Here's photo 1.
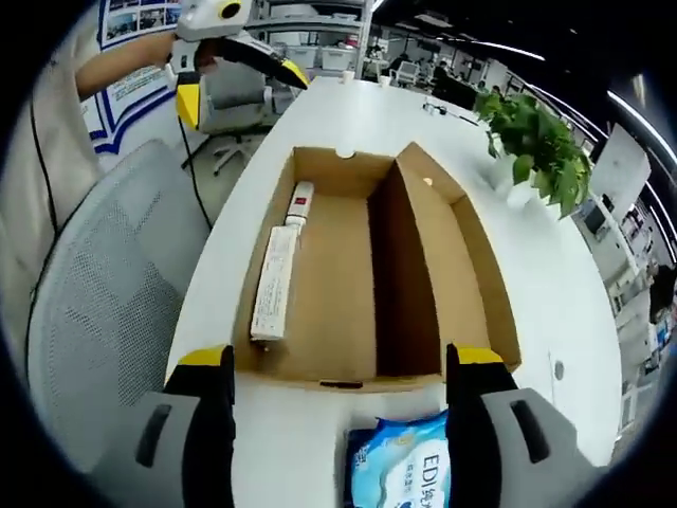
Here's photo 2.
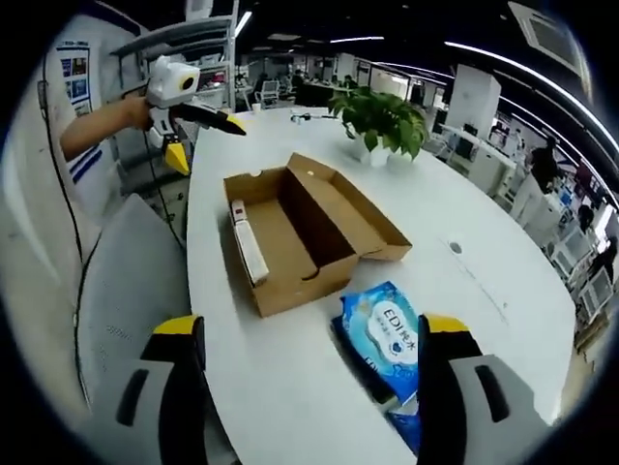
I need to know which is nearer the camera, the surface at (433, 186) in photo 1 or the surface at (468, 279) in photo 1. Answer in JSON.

{"value": "surface at (468, 279) in photo 1"}

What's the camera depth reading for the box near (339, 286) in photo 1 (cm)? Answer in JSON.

{"value_cm": 26.7}

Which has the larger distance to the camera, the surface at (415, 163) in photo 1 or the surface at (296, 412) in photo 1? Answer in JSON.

{"value": "surface at (415, 163) in photo 1"}

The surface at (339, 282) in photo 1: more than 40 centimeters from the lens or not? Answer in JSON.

{"value": false}

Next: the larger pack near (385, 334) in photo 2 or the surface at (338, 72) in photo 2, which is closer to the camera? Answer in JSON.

{"value": "larger pack near (385, 334) in photo 2"}

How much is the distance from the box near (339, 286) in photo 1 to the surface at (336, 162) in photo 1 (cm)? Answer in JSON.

{"value_cm": 17.8}

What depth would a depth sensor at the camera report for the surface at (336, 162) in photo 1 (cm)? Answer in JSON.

{"value_cm": 31.1}

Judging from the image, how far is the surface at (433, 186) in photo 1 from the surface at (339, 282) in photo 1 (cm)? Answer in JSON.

{"value_cm": 22.8}

